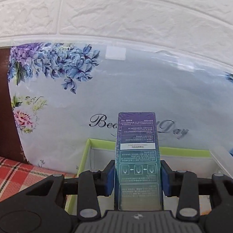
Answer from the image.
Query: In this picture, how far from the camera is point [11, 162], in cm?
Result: Roughly 33.7 centimeters.
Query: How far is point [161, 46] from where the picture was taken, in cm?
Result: Roughly 24.5 centimeters.
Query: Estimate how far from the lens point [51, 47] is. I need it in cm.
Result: Roughly 23.9 centimeters.
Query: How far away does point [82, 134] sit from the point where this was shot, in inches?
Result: Roughly 11.7 inches.
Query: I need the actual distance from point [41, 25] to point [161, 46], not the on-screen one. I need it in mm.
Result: Roughly 204 millimeters.
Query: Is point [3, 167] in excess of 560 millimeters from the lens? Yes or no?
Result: No.
